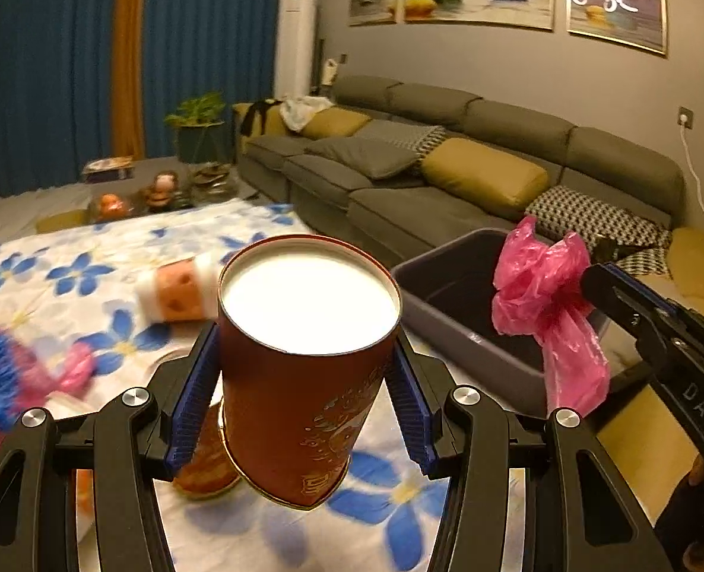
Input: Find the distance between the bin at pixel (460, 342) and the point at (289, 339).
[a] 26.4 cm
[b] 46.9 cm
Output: a
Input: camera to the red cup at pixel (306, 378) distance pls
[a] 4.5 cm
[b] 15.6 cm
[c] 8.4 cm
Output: c
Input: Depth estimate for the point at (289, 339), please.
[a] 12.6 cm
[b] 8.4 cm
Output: b
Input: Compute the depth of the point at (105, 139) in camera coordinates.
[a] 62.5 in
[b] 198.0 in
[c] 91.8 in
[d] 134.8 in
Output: c
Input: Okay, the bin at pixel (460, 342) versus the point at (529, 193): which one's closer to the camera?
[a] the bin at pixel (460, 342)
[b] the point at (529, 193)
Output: a
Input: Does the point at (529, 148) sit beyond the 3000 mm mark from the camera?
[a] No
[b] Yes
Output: a
